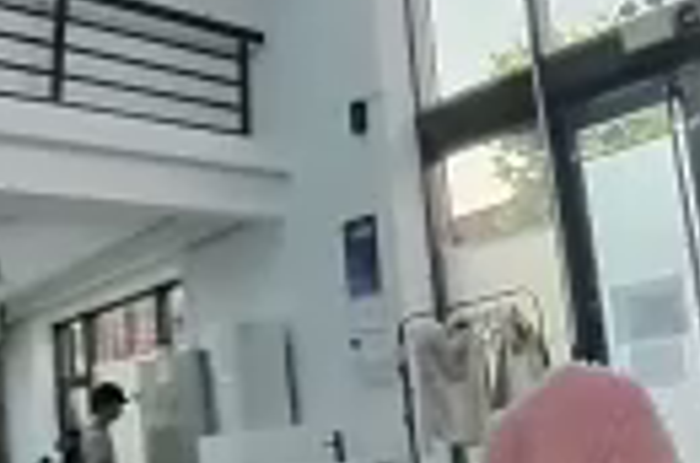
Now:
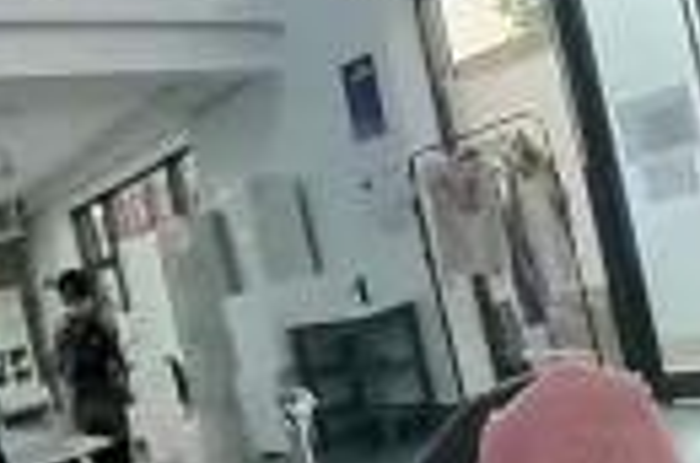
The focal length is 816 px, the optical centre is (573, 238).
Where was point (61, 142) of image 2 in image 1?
[55, 256]
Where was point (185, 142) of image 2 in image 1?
[178, 274]
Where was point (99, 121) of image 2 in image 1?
[96, 241]
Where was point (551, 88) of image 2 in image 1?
[547, 267]
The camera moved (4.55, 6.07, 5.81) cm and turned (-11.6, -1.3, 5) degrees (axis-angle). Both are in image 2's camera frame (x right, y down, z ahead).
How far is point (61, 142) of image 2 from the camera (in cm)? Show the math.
In image 1: (55, 256)
Lens distortion: too large to triangulate
Depth ≈ 533.0 cm
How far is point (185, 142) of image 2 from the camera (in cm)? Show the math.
In image 1: (178, 274)
Lens distortion: too large to triangulate
Depth ≈ 554.8 cm
